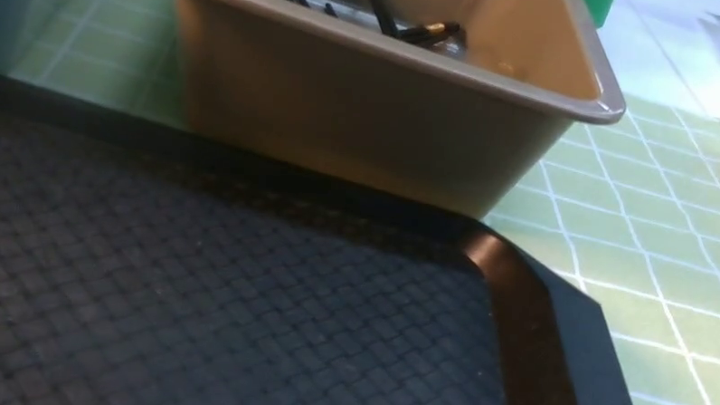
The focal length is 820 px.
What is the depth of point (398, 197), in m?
0.40
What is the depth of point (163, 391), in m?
0.28
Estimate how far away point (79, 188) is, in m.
0.35
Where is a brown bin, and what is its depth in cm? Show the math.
Position in the image: (354, 94)
Edge pixels: (183, 66), (610, 66)
Span in pixels = 610 − 183 = 427 px
Real span ≈ 20.6 cm
Distance from the camera = focal length × real span / span in pixels = 820 × 20.6 / 427 = 39.6 cm
